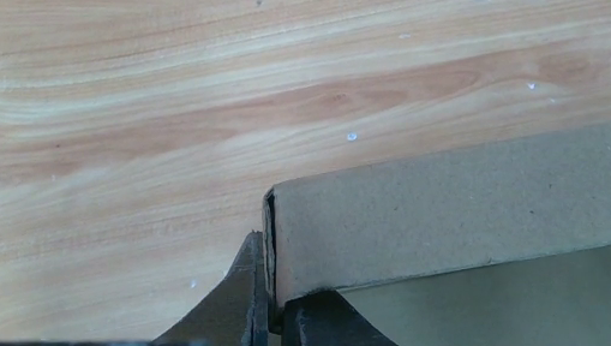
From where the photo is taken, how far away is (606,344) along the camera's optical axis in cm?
17.2

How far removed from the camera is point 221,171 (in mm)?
186

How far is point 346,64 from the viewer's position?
196mm

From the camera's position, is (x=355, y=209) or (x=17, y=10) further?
(x=17, y=10)

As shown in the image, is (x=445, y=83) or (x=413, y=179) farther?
(x=445, y=83)

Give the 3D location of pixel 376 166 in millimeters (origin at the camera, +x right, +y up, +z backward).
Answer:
(13, 1, -100)

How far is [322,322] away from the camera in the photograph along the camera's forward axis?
0.086 m

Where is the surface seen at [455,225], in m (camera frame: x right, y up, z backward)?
(0.027, -0.009, -0.094)

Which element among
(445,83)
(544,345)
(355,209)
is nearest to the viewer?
(355,209)

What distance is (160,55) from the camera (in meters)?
0.197

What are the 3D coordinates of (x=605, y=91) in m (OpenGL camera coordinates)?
(0.109, 0.030, -0.194)

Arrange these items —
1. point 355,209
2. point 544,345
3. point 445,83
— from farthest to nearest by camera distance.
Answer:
1. point 445,83
2. point 544,345
3. point 355,209

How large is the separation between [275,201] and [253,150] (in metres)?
0.091

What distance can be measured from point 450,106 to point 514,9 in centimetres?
4.8

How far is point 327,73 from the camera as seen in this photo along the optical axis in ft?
0.641

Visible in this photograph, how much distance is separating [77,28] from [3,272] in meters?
0.096

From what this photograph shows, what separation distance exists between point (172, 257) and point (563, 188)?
12.7 cm

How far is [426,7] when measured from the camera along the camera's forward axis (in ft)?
0.664

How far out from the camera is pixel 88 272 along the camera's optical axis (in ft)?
0.578

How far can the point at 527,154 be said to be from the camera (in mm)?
100

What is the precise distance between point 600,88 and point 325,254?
0.501 ft

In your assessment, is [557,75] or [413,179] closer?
[413,179]

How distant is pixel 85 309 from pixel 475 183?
0.139 metres
